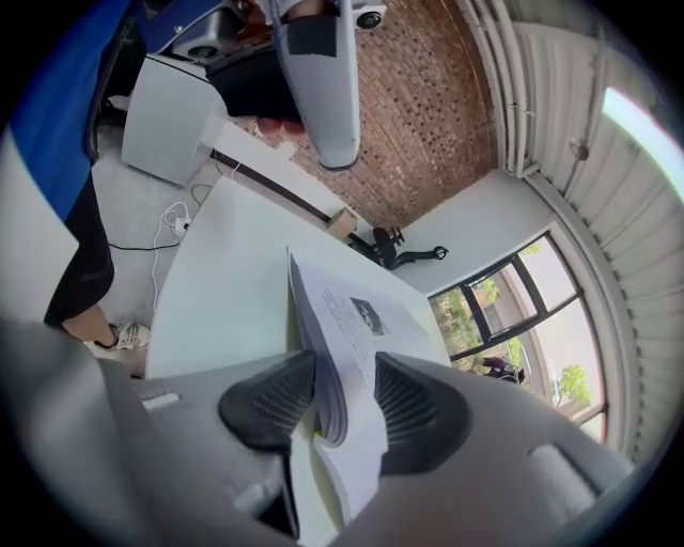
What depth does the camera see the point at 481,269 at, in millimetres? 1767mm
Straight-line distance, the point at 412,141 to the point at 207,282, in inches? 80.5in
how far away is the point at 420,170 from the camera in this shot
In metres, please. 1.655m
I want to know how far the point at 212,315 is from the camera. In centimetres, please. 7.9cm
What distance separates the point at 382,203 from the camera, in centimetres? 205.2cm
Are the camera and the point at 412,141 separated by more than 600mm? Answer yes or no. Yes
